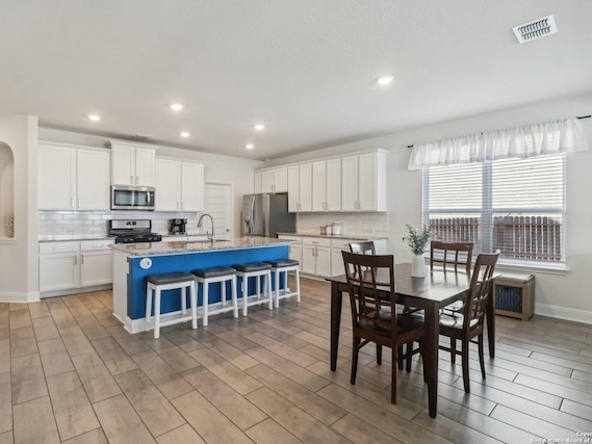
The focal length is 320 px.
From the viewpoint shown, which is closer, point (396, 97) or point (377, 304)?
point (377, 304)

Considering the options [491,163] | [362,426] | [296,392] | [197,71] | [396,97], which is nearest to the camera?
[362,426]

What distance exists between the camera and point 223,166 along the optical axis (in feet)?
23.9

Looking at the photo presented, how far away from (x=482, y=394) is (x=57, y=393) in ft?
9.85

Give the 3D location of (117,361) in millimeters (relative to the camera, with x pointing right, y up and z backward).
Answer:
(-1547, -1202, -2736)

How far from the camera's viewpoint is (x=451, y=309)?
300 cm

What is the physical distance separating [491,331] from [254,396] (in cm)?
211

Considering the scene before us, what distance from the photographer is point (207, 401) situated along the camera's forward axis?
7.12 feet

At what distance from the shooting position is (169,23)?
92.2 inches

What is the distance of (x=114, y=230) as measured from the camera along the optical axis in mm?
5552

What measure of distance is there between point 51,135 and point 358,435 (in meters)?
6.01

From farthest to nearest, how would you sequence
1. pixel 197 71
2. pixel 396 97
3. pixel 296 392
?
pixel 396 97 → pixel 197 71 → pixel 296 392

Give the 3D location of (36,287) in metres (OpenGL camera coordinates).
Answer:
(-3.77, -0.95, -4.57)

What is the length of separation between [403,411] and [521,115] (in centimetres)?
399

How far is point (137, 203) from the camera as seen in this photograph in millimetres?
5594

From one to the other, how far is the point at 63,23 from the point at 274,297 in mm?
3660

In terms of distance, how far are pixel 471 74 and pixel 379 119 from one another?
5.15ft

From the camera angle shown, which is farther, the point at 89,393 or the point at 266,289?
the point at 266,289

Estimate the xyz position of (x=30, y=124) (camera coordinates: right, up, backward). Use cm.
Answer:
(-379, 139, -449)

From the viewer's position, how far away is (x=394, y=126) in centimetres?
508

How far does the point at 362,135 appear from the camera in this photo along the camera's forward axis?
5.66 metres

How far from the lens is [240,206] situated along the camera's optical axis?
7.59 m

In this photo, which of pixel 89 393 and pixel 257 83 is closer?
pixel 89 393
